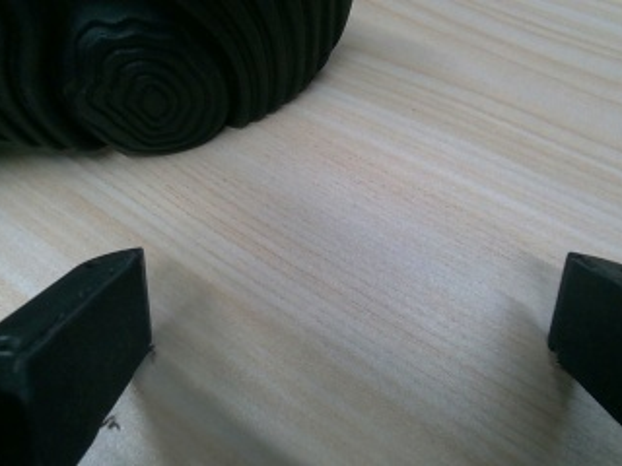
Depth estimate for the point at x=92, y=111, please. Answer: 10.0 centimetres
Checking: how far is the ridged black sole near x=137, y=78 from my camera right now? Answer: 9.6 centimetres
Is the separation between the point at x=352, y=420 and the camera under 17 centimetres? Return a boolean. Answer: true
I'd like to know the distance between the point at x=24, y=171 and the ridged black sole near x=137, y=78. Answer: 5.3 centimetres
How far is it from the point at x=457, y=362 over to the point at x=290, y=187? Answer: 6.2 centimetres
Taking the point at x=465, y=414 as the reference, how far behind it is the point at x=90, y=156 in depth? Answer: 3.1 centimetres
